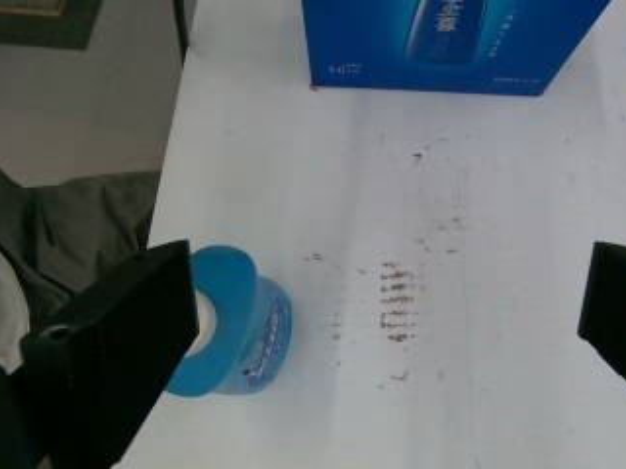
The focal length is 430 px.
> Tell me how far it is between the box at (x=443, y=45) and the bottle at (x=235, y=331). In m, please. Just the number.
0.313
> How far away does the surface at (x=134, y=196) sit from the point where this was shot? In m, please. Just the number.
0.557
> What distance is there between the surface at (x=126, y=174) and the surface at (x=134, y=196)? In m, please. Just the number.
0.050
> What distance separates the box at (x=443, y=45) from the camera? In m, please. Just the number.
0.377
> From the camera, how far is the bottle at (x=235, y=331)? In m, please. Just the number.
0.221
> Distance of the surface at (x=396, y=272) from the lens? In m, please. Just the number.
0.385
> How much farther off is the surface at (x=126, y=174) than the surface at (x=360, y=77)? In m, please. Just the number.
0.158
